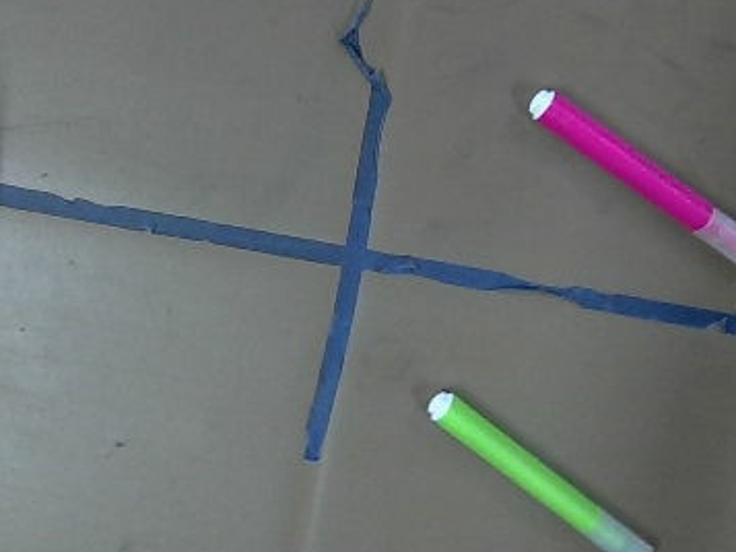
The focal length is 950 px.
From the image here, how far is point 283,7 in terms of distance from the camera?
429 mm

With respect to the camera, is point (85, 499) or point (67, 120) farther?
point (85, 499)

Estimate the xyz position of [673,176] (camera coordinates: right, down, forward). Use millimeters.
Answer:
(143, -47, 441)

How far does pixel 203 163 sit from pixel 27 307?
10.8cm

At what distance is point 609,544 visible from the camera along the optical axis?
1.517 feet

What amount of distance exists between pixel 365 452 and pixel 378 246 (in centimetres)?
10.1

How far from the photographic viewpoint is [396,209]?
17.51 inches

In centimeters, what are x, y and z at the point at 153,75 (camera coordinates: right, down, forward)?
(-9.8, -9.2, 43.5)

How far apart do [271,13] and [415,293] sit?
0.478 ft

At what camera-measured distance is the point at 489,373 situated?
0.459 metres

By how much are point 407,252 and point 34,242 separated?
0.570 ft

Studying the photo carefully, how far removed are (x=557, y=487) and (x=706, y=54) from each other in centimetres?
21.5

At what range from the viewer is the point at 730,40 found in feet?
1.408

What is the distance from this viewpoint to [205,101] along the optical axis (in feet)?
1.433

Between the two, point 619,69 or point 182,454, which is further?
point 182,454

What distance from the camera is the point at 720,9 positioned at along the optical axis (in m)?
0.427

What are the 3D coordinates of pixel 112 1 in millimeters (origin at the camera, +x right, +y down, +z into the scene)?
(-115, -124, 429)

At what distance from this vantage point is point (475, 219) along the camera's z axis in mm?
446

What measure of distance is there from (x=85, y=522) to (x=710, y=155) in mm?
347

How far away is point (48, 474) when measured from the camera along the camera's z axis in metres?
0.470
